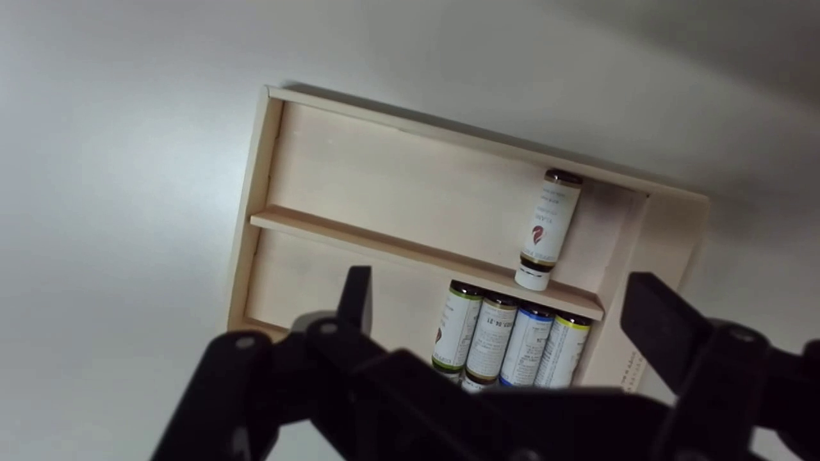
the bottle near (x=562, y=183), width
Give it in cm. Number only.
2.3
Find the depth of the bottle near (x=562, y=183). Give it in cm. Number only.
29.4
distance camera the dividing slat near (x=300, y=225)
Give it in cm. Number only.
32.4
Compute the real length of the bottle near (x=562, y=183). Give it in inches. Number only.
3.1
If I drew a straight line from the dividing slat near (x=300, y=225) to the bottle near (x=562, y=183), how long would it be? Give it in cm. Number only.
17.6
